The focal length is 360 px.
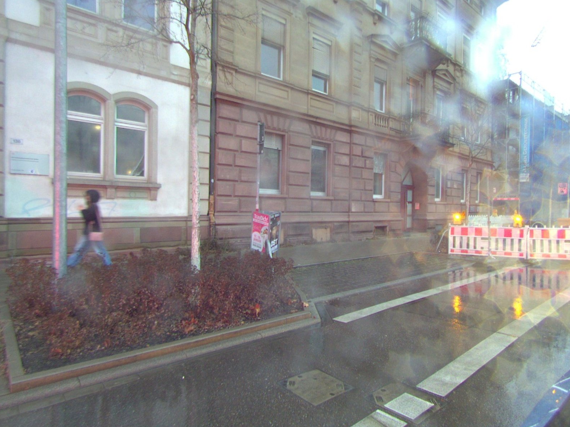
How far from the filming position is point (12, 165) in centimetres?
709

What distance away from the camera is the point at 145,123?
903cm

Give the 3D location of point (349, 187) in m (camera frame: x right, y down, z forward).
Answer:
(2.53, -0.99, 13.92)

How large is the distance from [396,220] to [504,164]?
13.5 m

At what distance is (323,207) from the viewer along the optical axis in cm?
1295

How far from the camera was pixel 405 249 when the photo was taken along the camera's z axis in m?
11.8

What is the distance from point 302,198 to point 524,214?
18168 mm

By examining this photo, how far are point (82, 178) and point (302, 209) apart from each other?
6.79 meters

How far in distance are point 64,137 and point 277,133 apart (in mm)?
6174

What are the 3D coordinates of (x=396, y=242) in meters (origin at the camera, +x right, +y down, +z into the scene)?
(4.20, 1.06, 13.52)

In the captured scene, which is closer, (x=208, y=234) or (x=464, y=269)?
(x=208, y=234)

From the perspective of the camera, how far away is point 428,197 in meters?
18.0

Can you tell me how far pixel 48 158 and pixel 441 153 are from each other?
54.0ft

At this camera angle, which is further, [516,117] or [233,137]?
[516,117]

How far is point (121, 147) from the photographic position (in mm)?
8618

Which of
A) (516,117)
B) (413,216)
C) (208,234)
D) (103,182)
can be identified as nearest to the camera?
(103,182)

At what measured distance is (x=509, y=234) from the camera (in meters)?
11.1

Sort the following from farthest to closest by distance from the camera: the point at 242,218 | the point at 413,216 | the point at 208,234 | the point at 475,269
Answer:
1. the point at 413,216
2. the point at 475,269
3. the point at 242,218
4. the point at 208,234

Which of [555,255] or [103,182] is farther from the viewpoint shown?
[555,255]

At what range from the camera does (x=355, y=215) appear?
14075 millimetres

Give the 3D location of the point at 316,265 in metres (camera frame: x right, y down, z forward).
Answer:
(0.79, 1.24, 8.82)

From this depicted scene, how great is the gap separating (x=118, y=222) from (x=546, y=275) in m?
12.0

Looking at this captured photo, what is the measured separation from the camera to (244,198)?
35.0 feet
